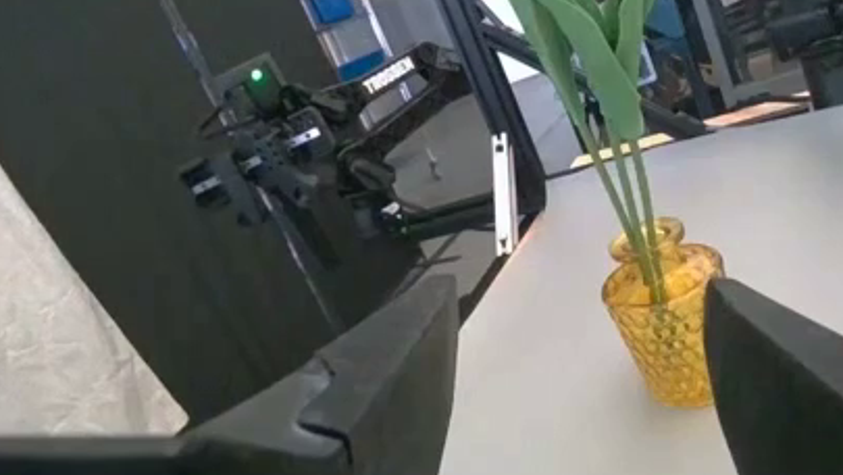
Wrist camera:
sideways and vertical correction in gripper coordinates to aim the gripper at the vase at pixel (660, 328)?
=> 6.3 cm to the right, 14.5 cm down
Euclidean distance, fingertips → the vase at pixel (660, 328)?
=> ~26.9 cm
